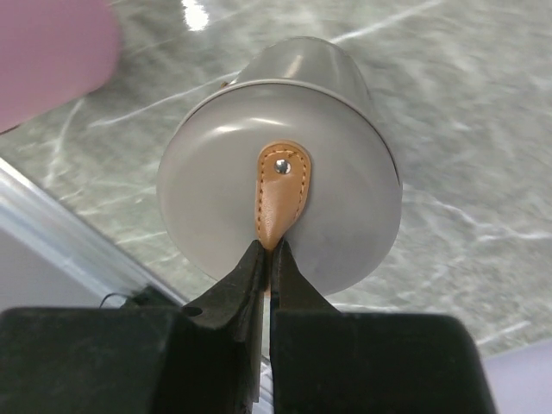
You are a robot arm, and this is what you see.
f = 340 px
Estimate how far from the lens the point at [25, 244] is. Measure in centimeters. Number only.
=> 40.7
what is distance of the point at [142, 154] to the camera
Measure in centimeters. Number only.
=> 32.0
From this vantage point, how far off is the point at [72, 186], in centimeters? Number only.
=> 35.1
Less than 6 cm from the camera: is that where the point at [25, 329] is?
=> yes
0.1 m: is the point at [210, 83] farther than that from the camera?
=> yes
